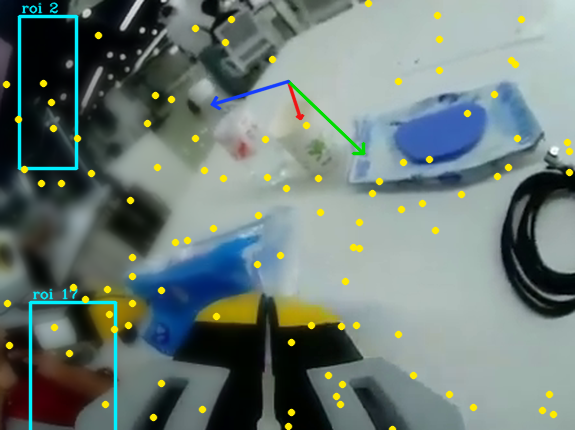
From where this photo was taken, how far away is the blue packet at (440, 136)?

241 mm

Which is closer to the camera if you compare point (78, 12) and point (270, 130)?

point (270, 130)

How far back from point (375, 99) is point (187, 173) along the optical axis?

1634 mm

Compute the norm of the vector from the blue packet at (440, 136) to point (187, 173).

2001 mm

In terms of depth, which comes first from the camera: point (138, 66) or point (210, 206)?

point (210, 206)

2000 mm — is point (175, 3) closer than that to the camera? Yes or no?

no

